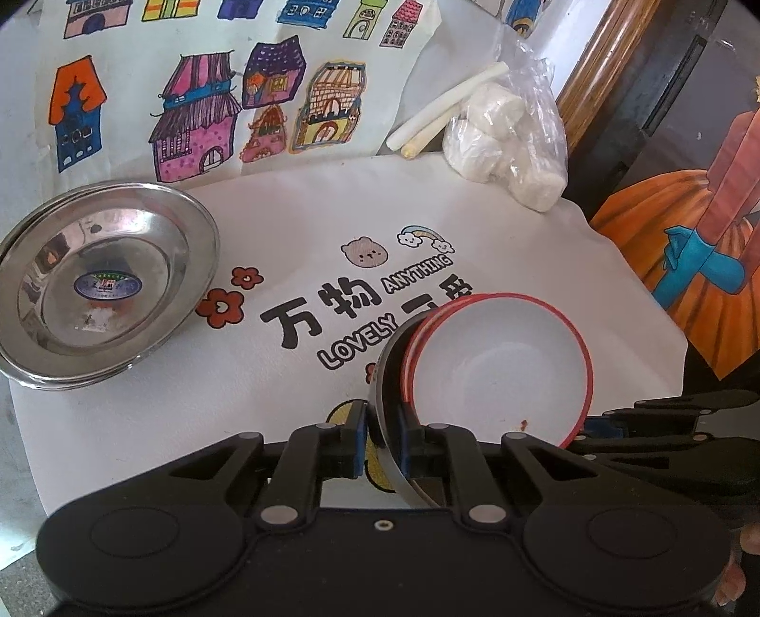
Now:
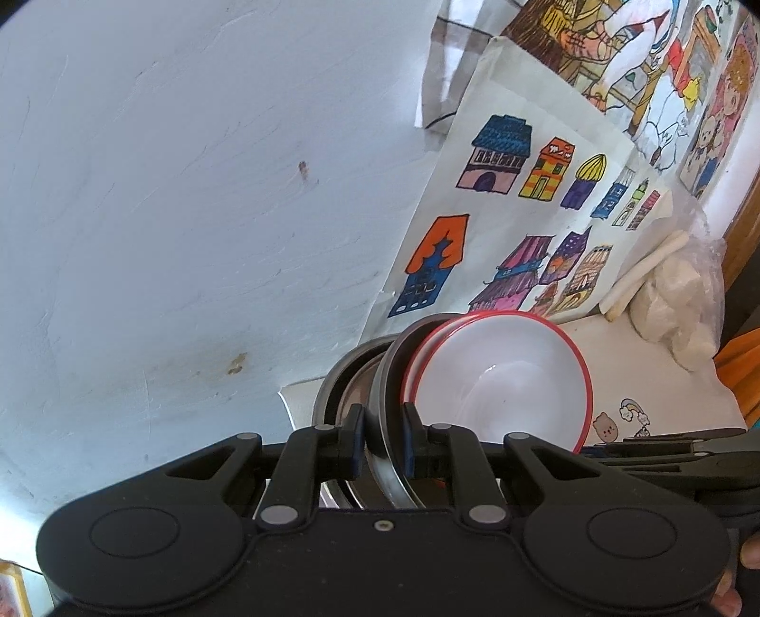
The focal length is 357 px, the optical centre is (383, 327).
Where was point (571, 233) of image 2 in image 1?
[258, 44]
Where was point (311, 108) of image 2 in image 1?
out of view
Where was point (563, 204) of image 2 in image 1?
[223, 16]
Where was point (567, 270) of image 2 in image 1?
[288, 91]
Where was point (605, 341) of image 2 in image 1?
[394, 174]
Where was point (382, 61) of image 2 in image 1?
out of view
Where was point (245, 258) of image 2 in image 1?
out of view
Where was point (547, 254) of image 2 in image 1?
[235, 73]
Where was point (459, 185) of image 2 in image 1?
[66, 36]
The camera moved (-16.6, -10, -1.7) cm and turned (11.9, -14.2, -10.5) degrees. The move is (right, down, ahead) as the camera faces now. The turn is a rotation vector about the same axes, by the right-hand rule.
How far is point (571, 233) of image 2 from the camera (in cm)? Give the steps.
Same point in image 1: (258, 44)
Lens distortion: too large to triangulate
Depth by eye ≈ 27.1 cm
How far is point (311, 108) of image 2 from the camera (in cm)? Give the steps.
Same point in image 1: out of view, so can't triangulate
Depth by eye ≈ 11.7 cm
